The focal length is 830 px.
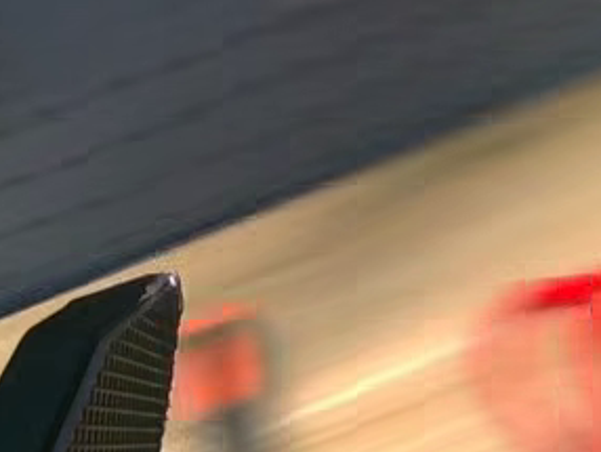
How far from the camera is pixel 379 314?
1.036 feet

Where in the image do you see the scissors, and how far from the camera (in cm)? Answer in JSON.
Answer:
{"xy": [599, 366], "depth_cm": 28.1}

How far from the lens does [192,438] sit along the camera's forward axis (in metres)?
0.298

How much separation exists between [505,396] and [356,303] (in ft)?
0.225

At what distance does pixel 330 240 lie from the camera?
0.343 m

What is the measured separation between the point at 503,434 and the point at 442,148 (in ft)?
0.446

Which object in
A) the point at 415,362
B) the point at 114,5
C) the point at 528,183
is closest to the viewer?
the point at 114,5

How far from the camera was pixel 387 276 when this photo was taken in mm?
326

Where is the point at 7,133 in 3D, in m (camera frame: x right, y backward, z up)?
(-0.097, -0.283, 0.031)

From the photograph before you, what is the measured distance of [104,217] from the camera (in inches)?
12.85

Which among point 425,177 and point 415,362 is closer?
point 415,362

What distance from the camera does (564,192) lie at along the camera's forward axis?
0.333 m

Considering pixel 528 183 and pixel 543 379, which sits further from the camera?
pixel 528 183

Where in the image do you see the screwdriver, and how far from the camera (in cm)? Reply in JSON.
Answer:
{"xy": [236, 429], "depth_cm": 29.7}

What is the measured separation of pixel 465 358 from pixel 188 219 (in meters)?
0.126

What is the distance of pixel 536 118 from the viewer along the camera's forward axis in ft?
1.185

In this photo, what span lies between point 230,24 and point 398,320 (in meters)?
0.124

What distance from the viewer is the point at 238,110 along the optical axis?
0.312 m

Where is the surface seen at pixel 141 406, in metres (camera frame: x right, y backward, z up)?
(-0.017, -0.092, -0.020)
